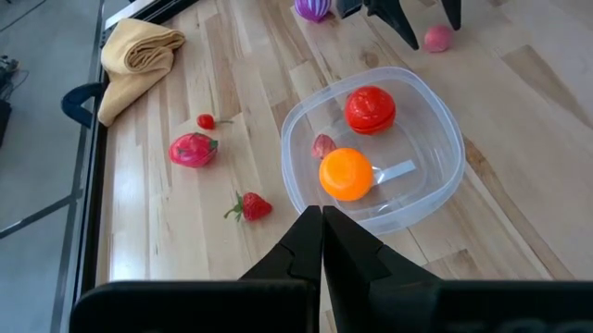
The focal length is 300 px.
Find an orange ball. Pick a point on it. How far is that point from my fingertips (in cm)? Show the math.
Where the fingertips would meet: pixel (326, 221), depth: about 11.0 cm
Orange ball: pixel (345, 174), depth: about 28.7 cm
Forward = object depth - fingertip depth = 28.7 - 11.0 = 17.7 cm
Right of the fingertips: about 3.4 cm
Down from the fingertips: about -1.4 cm
Straight-line distance = sqrt(forward^2 + right^2 + down^2) = sqrt(17.7^2 + 3.4^2 + (-1.4)^2) = 18.1 cm
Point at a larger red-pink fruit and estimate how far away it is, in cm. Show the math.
Location: (192, 149)
Opposite edges: (171, 144), (214, 155)
Size in the image = sqrt((214 - 171)^2 + (155 - 144)^2) = 44 px
True size: about 5.8 cm
Depth = focal length * true size / size in the image = 300 * 5.8 / 44 = 39.5 cm
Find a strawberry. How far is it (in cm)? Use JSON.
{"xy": [251, 208], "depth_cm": 34.2}
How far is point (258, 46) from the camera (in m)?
0.49
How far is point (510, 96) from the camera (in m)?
0.30
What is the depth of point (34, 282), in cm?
179.7
